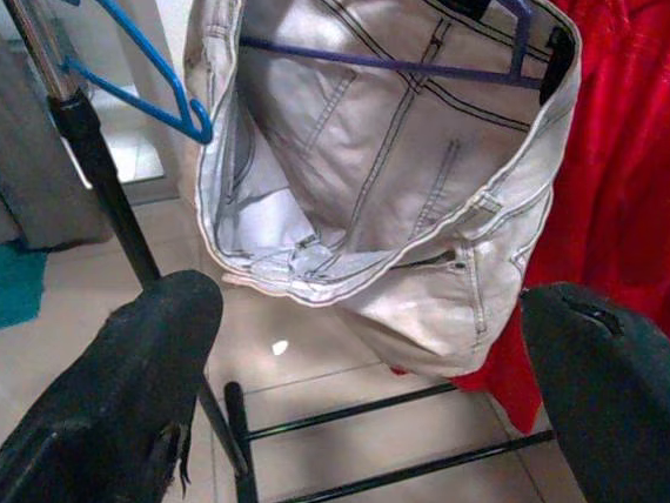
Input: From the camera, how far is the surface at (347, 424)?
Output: 87.9 cm
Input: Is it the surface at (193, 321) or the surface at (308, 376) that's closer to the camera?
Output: the surface at (193, 321)
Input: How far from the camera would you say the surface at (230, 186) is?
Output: 40.5 cm
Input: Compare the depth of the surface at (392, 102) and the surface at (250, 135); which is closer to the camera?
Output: the surface at (392, 102)
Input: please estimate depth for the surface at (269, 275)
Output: 39.6 cm
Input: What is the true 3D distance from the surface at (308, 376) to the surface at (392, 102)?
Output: 68.9 cm
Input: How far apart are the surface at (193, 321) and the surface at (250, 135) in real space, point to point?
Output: 40.7 cm
